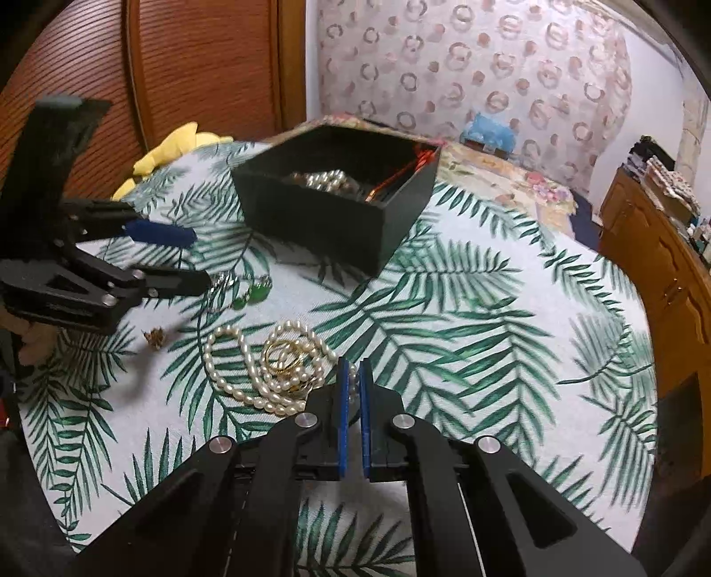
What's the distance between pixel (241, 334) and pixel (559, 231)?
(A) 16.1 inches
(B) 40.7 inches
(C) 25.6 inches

B

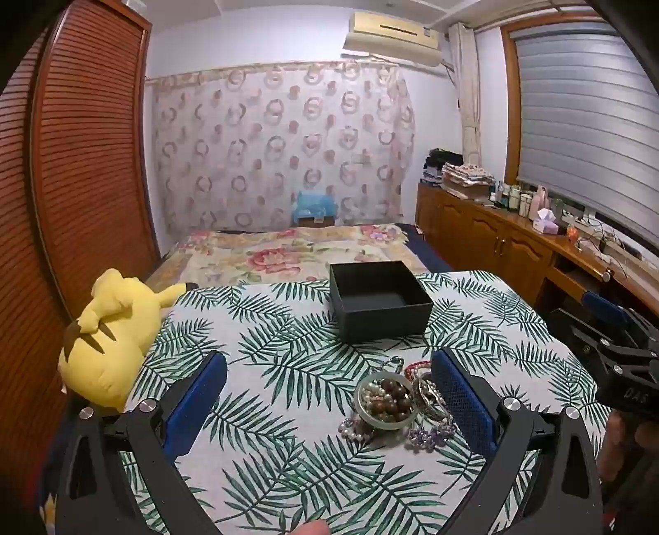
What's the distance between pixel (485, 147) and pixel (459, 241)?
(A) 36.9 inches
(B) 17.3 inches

A

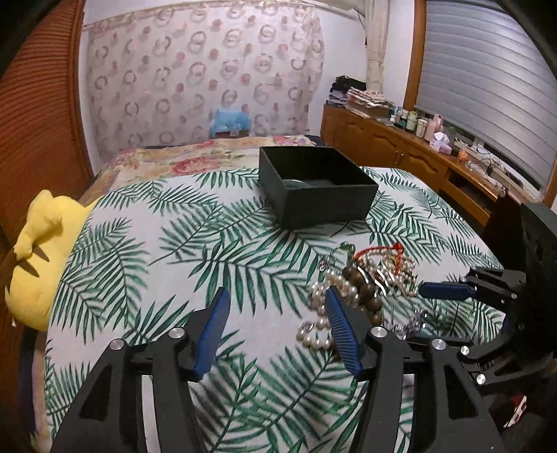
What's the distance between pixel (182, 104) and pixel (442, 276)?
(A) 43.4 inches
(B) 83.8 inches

B

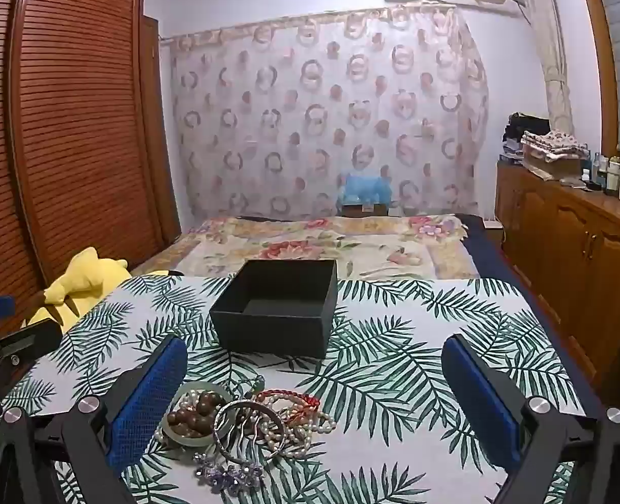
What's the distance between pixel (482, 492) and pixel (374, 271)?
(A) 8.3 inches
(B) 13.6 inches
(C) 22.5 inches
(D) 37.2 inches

D

